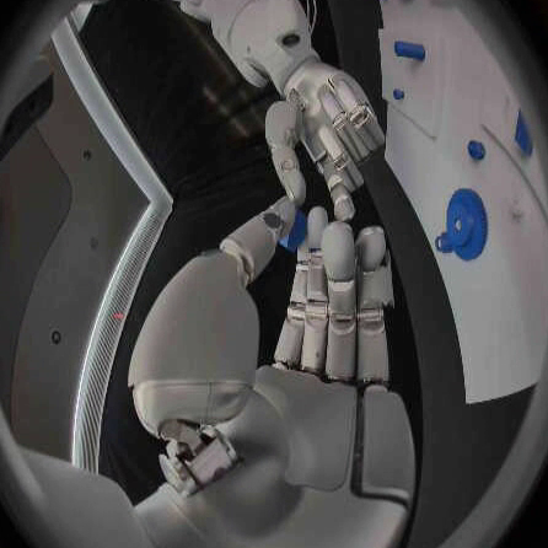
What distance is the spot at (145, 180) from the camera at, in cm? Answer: I'd estimate 112.1 cm.
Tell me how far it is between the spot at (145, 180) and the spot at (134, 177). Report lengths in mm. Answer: The distance is about 110 mm.
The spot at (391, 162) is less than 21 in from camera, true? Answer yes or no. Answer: yes
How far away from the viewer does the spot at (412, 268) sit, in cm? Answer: The depth is 27.1 cm.
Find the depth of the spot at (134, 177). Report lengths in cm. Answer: The depth is 102.2 cm.
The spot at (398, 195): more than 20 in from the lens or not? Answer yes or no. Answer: no
